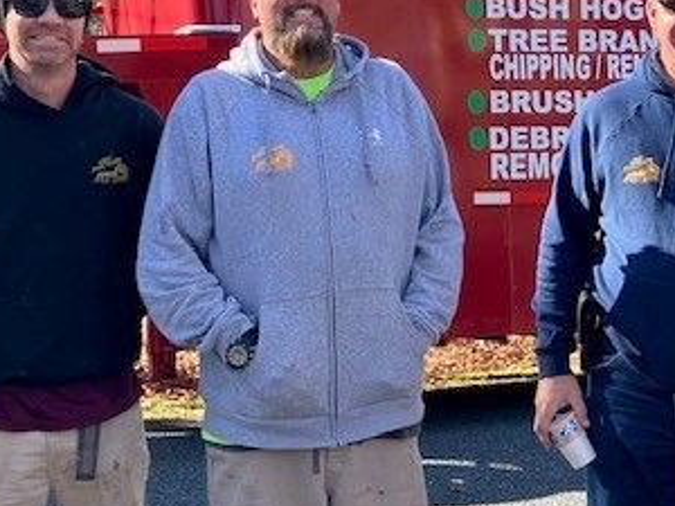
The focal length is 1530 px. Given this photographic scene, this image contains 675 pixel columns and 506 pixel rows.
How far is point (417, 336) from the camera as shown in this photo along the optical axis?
11.5 feet

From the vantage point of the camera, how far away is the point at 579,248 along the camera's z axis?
3675 millimetres

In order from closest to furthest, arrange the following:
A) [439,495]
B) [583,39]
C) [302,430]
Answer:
[302,430] < [439,495] < [583,39]

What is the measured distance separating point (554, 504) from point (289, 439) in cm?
346

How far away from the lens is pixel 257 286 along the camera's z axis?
3.40 m

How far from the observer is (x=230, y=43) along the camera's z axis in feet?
26.3

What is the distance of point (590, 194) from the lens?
11.9ft

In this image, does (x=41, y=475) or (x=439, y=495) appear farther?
(x=439, y=495)

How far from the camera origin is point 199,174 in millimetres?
3409

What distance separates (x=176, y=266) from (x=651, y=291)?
1.06 meters

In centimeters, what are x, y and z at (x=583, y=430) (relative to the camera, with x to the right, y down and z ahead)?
(58, 42, 361)

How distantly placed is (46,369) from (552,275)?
1.19 meters

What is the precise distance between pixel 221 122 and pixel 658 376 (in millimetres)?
1137

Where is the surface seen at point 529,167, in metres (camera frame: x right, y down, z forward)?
(1.08, -0.48, 8.61)

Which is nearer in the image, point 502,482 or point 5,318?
point 5,318

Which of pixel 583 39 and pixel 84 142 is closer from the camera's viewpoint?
pixel 84 142

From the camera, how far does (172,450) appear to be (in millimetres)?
8031

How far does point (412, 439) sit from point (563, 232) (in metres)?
0.61

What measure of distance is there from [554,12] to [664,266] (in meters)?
5.37

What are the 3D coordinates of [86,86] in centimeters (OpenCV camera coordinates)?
(-59, -39, 368)

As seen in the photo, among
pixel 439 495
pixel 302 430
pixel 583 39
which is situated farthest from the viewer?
pixel 583 39

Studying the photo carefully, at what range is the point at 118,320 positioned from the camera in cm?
363

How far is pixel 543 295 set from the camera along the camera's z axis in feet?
12.2
